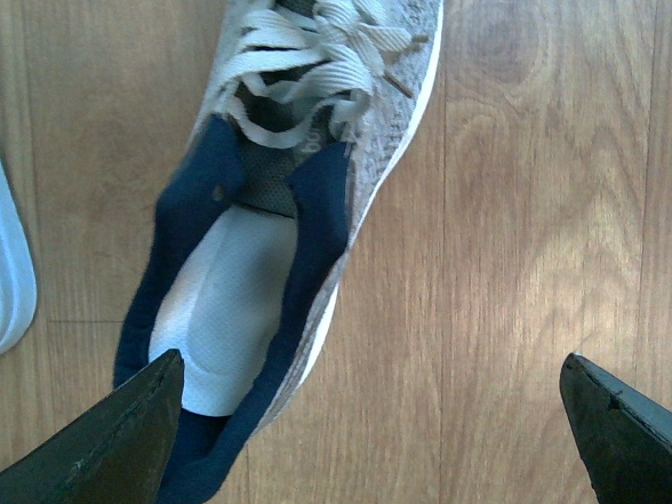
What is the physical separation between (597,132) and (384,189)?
115 mm

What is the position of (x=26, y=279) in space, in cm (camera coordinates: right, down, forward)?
(-15.9, 1.4, 23.1)

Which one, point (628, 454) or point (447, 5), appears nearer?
point (628, 454)

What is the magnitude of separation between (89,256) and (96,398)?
0.08 meters

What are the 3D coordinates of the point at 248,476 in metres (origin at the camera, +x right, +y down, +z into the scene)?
(-0.048, 0.124, 0.247)

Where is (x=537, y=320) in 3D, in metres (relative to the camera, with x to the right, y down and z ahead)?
(0.108, 0.037, 0.243)

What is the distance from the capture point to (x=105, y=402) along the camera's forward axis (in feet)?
0.26

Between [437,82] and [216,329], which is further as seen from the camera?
[437,82]

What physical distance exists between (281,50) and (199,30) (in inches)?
4.57

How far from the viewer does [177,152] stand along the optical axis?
0.23m

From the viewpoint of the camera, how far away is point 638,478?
77 mm

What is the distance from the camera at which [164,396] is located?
3.38 inches

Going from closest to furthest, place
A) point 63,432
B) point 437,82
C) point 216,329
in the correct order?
point 63,432 < point 216,329 < point 437,82

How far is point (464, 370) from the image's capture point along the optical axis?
0.801ft

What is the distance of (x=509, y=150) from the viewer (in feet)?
0.78

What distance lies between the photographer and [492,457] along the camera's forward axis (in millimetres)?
249

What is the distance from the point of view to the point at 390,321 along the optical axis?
241mm

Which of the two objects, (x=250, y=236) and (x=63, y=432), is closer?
(x=63, y=432)

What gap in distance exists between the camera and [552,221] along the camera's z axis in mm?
240

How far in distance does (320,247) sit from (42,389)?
20.9 cm

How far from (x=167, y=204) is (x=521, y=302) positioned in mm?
192

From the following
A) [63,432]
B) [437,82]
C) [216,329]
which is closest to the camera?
[63,432]

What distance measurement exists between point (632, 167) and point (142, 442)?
0.26m
